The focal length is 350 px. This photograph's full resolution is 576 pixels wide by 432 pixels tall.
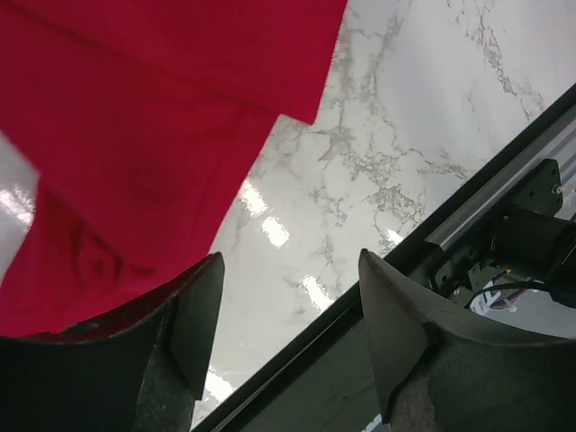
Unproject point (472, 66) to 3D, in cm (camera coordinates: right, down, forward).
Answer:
(15.6, -13.2, 30.4)

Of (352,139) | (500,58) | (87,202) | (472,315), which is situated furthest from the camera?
(500,58)

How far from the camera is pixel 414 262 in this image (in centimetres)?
33.6

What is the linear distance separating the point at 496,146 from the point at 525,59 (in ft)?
0.274

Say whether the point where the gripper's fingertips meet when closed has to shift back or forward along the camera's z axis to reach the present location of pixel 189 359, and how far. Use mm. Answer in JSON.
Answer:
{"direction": "back", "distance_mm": 45}

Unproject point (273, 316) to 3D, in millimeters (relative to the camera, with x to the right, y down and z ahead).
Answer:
(-16, 77, 276)

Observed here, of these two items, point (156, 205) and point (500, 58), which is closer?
point (156, 205)

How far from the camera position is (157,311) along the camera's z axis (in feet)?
0.281

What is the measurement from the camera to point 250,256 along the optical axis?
253 millimetres

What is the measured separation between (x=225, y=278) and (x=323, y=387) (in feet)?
0.491

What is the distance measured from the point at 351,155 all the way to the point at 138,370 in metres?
0.228

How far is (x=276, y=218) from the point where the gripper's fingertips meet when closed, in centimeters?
10.8

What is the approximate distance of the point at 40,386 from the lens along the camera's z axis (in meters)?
0.048

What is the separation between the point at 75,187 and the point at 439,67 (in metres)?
0.278

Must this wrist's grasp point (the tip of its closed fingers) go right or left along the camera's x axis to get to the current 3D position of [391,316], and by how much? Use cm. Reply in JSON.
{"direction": "right", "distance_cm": 3.1}

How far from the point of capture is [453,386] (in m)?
0.064

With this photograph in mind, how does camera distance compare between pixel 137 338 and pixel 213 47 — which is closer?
pixel 137 338

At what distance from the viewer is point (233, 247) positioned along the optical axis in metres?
0.245

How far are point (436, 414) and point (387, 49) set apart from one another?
0.254 metres

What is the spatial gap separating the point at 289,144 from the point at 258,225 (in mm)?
60

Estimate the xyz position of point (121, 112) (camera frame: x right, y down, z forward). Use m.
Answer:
(-0.089, -0.055, 0.183)

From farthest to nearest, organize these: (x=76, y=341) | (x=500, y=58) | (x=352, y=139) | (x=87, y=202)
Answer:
1. (x=500, y=58)
2. (x=352, y=139)
3. (x=87, y=202)
4. (x=76, y=341)

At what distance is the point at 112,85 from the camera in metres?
0.179

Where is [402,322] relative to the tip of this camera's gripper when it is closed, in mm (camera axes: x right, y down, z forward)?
(31, 9, -56)

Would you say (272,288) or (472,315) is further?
(272,288)

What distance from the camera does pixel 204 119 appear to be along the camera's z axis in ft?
0.686

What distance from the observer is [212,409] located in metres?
0.271
